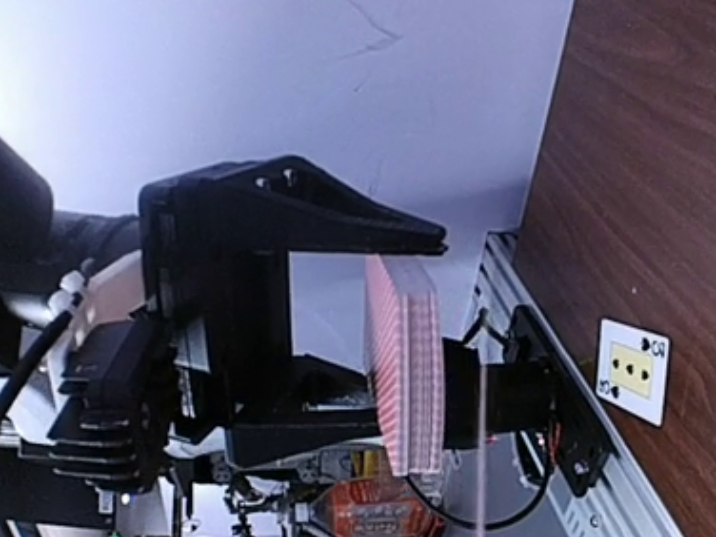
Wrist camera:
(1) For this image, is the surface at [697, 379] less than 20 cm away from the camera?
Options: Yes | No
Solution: No
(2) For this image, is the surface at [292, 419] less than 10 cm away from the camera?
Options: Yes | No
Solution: No
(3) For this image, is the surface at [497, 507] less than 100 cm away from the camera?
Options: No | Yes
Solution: Yes
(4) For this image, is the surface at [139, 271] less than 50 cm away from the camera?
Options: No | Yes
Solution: Yes
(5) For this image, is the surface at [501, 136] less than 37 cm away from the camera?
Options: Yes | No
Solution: No
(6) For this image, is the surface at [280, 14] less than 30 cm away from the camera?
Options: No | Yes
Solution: No
